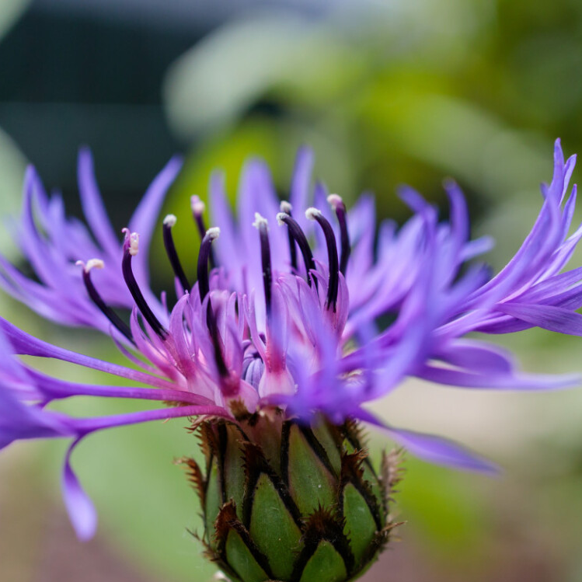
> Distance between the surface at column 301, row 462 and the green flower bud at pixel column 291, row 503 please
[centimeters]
0.3
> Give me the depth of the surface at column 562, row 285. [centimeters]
10.2
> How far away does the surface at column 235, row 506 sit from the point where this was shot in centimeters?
10.2
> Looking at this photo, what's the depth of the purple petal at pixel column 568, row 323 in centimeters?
10.2
